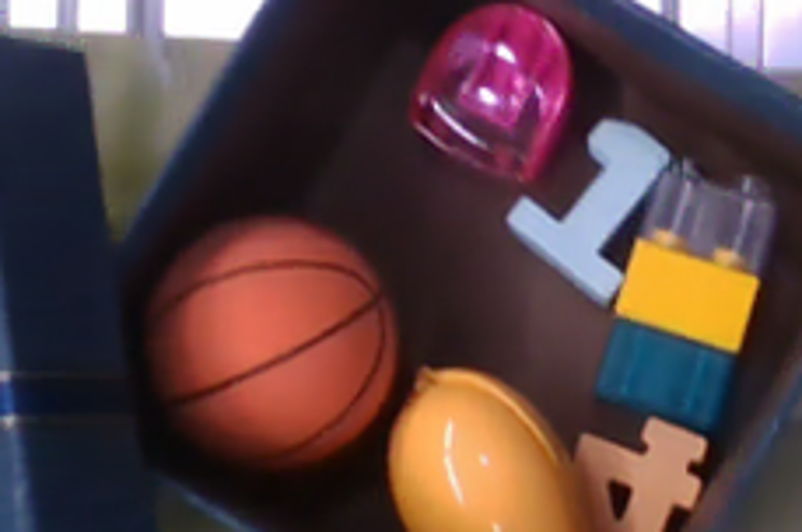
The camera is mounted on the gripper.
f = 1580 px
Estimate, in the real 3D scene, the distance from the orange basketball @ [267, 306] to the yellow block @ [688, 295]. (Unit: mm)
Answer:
I get 101 millimetres.
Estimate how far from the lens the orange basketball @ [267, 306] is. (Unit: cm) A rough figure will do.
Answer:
36 centimetres from the camera.
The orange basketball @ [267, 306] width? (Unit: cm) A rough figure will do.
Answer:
Approximately 6 centimetres.
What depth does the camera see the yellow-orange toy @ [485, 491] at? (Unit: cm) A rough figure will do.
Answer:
It's roughly 38 centimetres from the lens.
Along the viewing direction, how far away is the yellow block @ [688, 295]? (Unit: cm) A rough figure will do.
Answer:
Maybe 39 centimetres.
